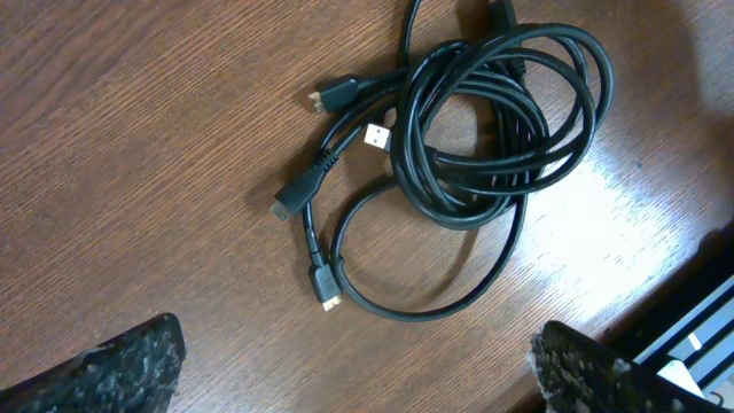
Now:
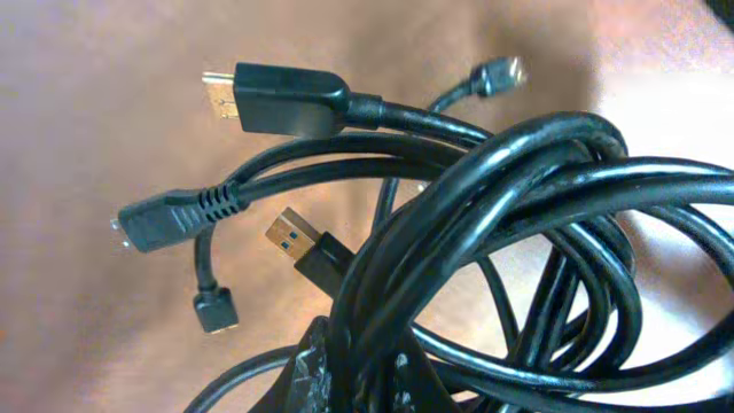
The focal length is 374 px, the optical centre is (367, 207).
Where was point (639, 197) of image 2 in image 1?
moved
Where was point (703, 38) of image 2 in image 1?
out of view
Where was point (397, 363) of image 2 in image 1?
on the gripper
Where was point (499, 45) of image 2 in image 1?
out of view
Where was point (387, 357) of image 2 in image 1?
on the gripper
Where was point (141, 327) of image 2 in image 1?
[106, 72]
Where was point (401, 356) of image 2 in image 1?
on the gripper
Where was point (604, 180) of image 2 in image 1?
moved
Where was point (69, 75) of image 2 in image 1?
out of view
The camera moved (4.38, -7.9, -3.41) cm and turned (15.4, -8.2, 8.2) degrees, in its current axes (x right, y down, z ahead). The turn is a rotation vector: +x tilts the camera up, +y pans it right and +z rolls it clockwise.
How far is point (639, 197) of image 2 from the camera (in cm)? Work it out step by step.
Match in image 1: it moved, so can't triangulate
Depth by eye ≈ 7.8 cm
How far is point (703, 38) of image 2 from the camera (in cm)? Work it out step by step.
Match in image 1: out of view, so can't triangulate
Depth by eye ≈ 29.5 cm
